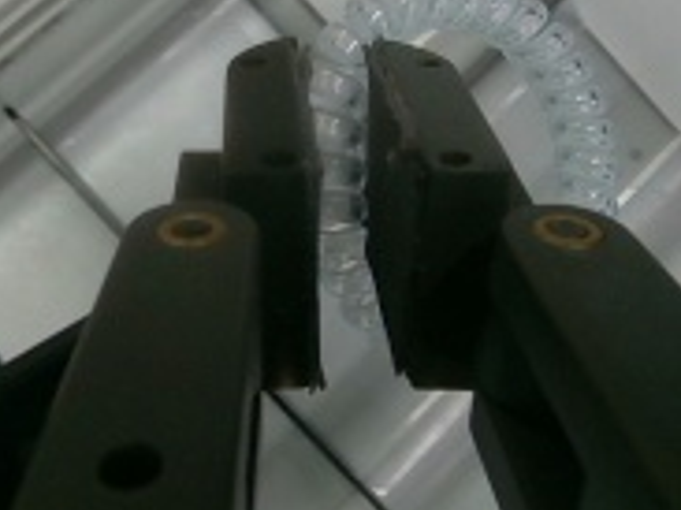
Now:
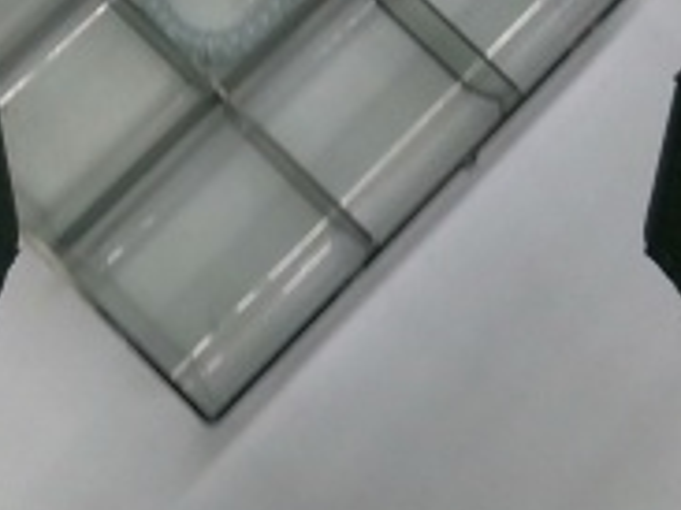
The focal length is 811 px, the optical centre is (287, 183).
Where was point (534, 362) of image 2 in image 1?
out of view
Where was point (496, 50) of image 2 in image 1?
hidden
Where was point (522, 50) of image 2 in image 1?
hidden
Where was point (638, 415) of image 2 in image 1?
out of view
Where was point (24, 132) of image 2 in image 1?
out of view
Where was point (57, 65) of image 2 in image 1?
out of view
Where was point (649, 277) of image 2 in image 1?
out of view
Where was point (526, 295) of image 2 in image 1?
out of view
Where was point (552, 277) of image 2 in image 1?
out of view
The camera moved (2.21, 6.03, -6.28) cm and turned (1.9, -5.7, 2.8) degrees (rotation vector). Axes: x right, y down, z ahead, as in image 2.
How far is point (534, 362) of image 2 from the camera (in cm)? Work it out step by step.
Match in image 1: out of view, so can't triangulate
Estimated depth ≈ 24.0 cm
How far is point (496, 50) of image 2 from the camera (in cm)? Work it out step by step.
Match in image 1: hidden, so can't triangulate
Estimated depth ≈ 25.2 cm
